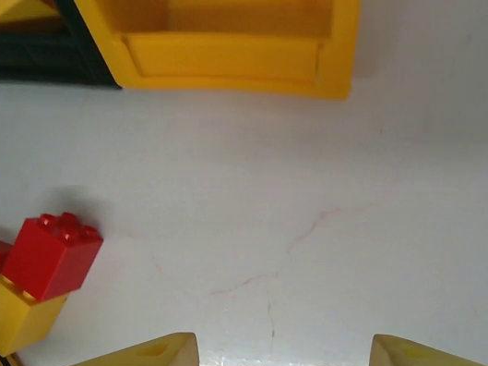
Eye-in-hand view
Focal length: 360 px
To reach the red lego located at 54,250, the yellow bin located at 291,46 would have to move horizontally in the image, toward the left.
Vertical direction in the photo, the yellow bin located at 291,46 to the red lego located at 54,250: down.
Side of the gripper the yellow brick located at 19,321 is on (as seen in the image): left
the on-screen vertical direction for getting the red lego located at 54,250 to the yellow brick located at 19,321 is down
